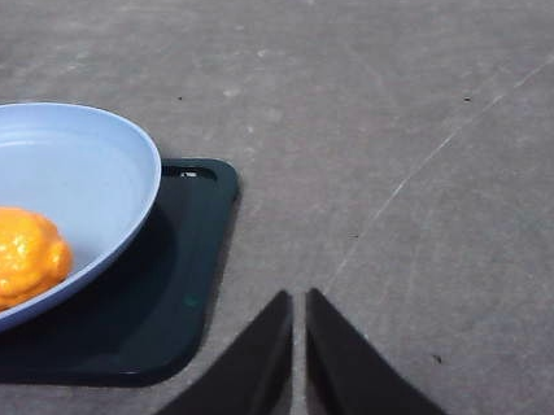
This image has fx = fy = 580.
distance from the point at (247, 337) to the black tray @ (162, 300) in millimeters? No need to be exact. Answer in JSON.
Answer: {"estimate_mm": 194}
Tell me the distance between the camera and the black tray @ (162, 300). [millimeters] No need to be exact. Answer in JSON.
Answer: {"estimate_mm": 285}
Taking the point at (33, 221) as the closer one, how much farther is the point at (341, 174) in millimeters? No need to be exact. Answer in JSON.
Answer: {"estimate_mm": 102}
As seen in the photo, which lies farther from the camera: the point at (326, 314) or the point at (514, 250)? Answer in JSON.
Answer: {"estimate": "point at (514, 250)"}
What's the as-the-crow-flies distance from the point at (266, 123) to the point at (33, 221) in millimeters? No need to be exact. Answer in JSON.
Answer: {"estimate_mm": 201}
